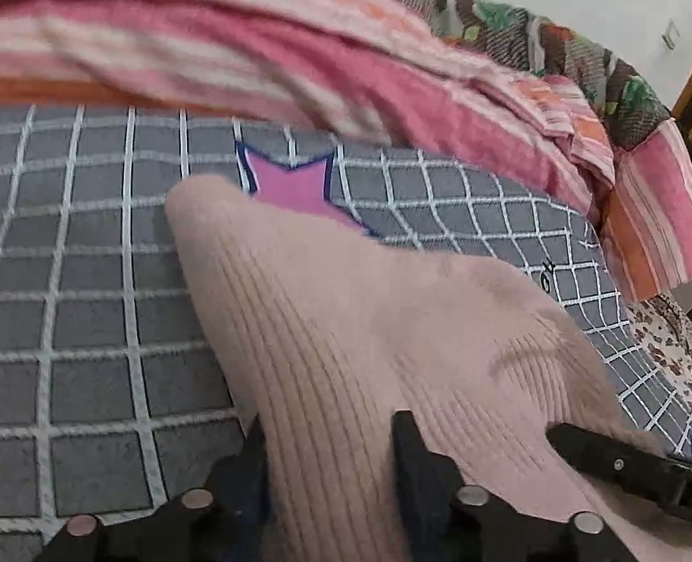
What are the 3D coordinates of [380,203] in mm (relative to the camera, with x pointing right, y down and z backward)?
(29, -67, -332)

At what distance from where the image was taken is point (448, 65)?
1.187ft

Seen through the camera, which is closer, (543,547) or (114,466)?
(543,547)

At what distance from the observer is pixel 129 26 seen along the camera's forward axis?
9.09 inches

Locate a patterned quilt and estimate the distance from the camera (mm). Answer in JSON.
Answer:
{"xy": [531, 24], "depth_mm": 465}

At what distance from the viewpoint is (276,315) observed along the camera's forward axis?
136 millimetres

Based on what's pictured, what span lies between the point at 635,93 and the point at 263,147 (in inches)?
22.59

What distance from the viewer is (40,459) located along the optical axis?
10.0cm

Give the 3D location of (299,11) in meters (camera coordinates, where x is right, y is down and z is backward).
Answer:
(-0.036, -0.230, -0.276)

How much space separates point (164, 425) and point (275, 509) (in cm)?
6.9

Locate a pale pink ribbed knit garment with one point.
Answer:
[371,338]

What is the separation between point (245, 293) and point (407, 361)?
66mm

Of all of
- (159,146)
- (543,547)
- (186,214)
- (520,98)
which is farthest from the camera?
(520,98)

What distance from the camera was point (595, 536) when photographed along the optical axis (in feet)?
0.188

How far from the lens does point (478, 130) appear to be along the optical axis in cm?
39.0

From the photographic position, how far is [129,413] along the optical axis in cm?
13.4

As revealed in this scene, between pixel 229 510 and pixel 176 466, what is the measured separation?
68 mm

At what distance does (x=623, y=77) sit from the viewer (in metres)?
0.448

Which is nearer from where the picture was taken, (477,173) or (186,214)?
(186,214)
